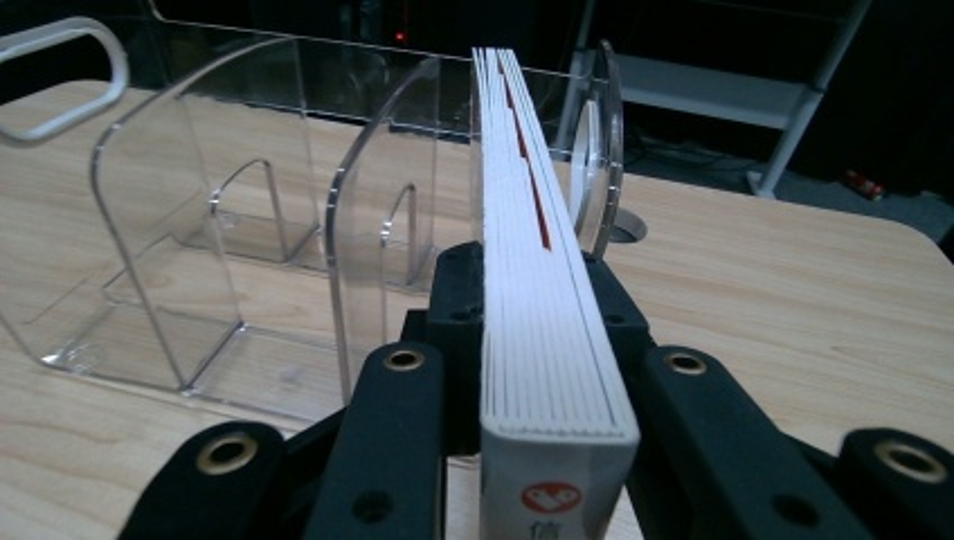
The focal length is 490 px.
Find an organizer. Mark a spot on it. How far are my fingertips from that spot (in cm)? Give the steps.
Where the fingertips would meet: pixel (514, 307), depth ≈ 11.2 cm
Organizer: pixel (237, 203), depth ≈ 34.0 cm
Ahead = object depth - fingertip depth = 34.0 - 11.2 = 22.8 cm
Right of the fingertips ≈ -17.5 cm
Down from the fingertips ≈ -5.6 cm
Straight-line distance = √(ahead² + right² + down²) = √(22.8² + (-17.5)² + (-5.6)²) = 29.3 cm
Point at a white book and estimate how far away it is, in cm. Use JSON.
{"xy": [559, 419], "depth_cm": 6.0}
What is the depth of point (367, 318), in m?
0.20
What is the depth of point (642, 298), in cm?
30.2
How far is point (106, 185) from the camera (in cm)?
15.8
